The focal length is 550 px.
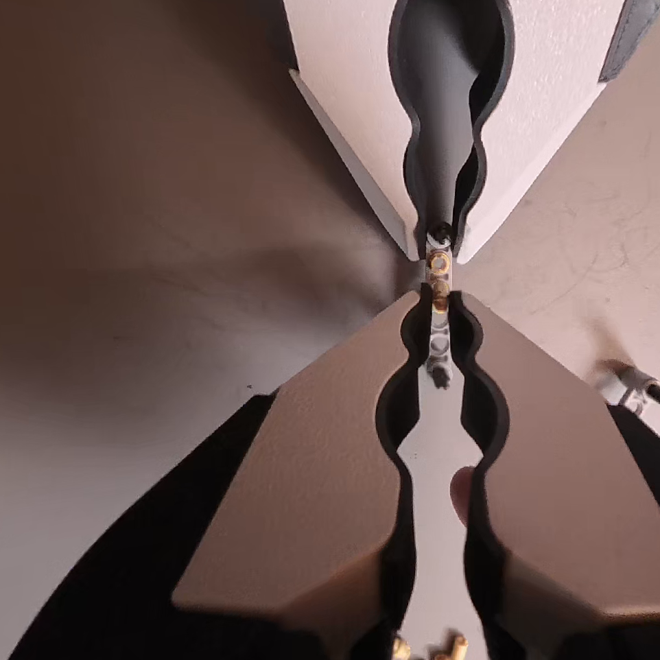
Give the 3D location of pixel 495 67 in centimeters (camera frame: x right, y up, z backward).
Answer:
(3.5, 5.4, -11.0)

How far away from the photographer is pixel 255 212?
0.17 meters

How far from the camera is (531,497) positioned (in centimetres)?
7.2

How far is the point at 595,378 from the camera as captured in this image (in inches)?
6.68

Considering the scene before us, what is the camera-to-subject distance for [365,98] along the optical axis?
114 millimetres

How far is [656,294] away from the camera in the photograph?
0.534 feet

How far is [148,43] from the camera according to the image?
0.532 feet

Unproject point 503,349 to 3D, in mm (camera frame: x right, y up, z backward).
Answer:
(35, -4, -104)

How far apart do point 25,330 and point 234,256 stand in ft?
0.21

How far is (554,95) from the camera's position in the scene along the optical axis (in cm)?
10.6

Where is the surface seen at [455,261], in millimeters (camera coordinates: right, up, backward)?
(40, 21, -166)

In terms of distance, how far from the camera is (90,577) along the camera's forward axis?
73 mm

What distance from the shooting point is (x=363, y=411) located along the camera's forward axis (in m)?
0.09

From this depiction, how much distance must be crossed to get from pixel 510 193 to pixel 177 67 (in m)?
0.10
